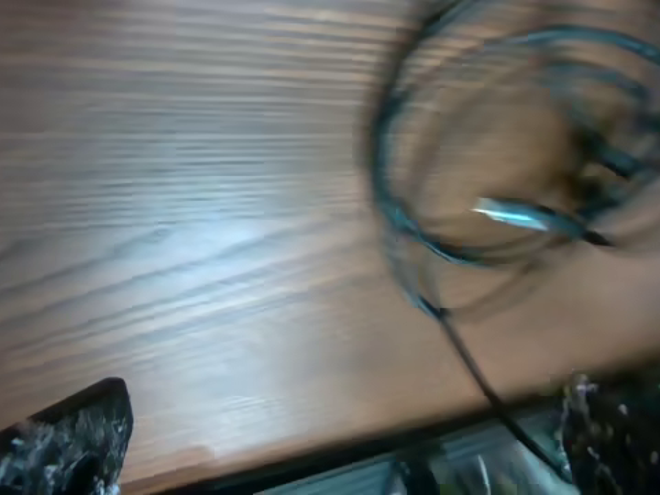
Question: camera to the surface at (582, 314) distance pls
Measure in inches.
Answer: Maybe 13 inches.

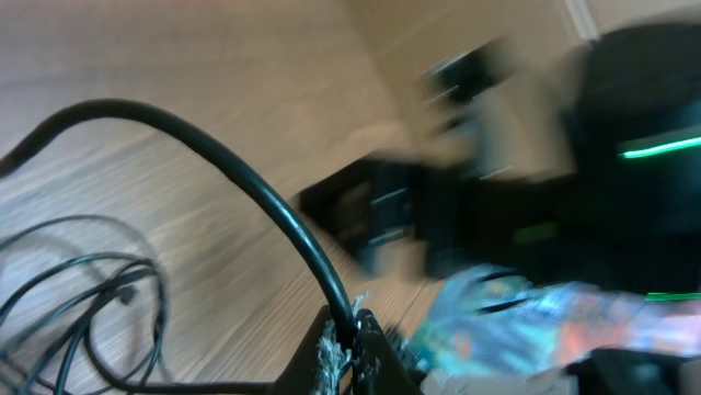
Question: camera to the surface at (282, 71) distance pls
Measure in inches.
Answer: Maybe 27 inches.

